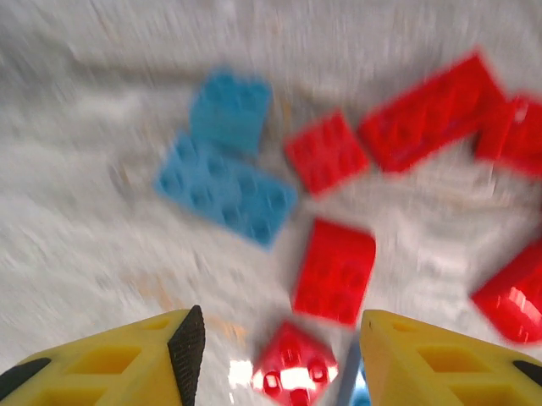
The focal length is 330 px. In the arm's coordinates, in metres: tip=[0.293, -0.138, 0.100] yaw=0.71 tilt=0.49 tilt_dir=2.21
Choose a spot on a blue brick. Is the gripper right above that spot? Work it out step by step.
Blue brick: at (352, 391)
Where the gripper would land: (274, 275)
Offset right in the picture ~ 0.038 m
Offset up in the picture ~ -0.057 m
Picture right, in the arm's axes = (cos(yaw), sin(yaw)) = (cos(0.71), sin(0.71)) = (0.758, 0.652)
Picture up, in the arm's axes = (-sin(yaw), cos(yaw)) = (-0.652, 0.758)
Move = offset right * picture right + offset up * picture up = 0.038 * (0.758, 0.652) + (-0.057) * (-0.652, 0.758) = (0.066, -0.018) m
New position = tip + move = (0.293, -0.138) + (0.066, -0.018) = (0.359, -0.156) m
Length of the move = sqrt(0.066**2 + (-0.018)**2) = 0.068 m
Lined up (within 0.02 m)? 0.068 >= 0.02, so no
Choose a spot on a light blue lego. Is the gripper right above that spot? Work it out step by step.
Light blue lego: at (213, 185)
Where the gripper would land: (274, 275)
Offset right in the picture ~ -0.028 m
Offset up in the picture ~ 0.047 m
Picture right, in the arm's axes = (cos(yaw), sin(yaw)) = (cos(0.71), sin(0.71)) = (0.758, 0.652)
Picture up, in the arm's axes = (-sin(yaw), cos(yaw)) = (-0.652, 0.758)
Move = offset right * picture right + offset up * picture up = -0.028 * (0.758, 0.652) + 0.047 * (-0.652, 0.758) = (-0.052, 0.017) m
New position = tip + move = (0.293, -0.138) + (-0.052, 0.017) = (0.241, -0.121) m
Length of the move = sqrt((-0.052)**2 + 0.017**2) = 0.055 m
Lined up (within 0.02 m)? 0.055 >= 0.02, so no
